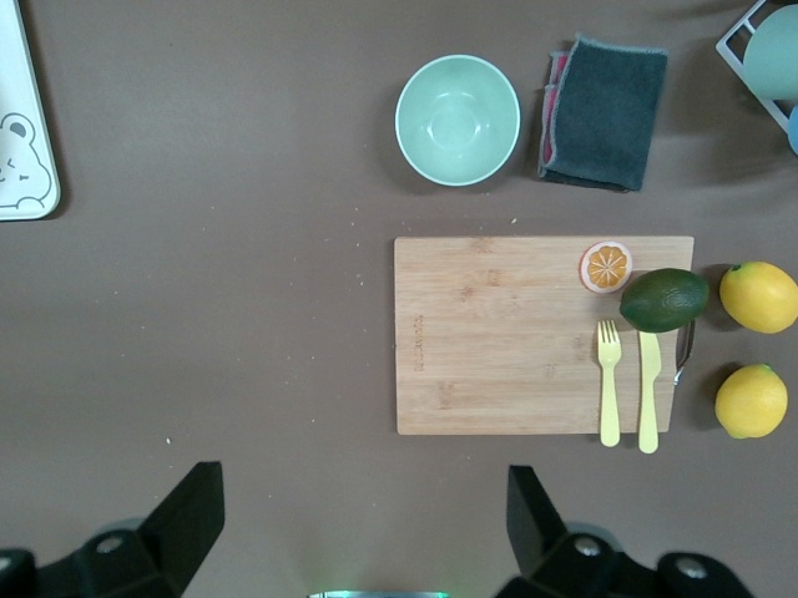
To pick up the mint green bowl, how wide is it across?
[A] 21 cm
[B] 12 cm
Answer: [B]
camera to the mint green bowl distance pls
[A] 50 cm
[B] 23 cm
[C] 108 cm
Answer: [A]
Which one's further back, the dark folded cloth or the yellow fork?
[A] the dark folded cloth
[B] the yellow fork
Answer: [B]
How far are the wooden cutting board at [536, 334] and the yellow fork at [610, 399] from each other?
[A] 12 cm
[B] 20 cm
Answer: [A]
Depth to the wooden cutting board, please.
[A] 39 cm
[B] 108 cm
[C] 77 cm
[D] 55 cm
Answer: [D]
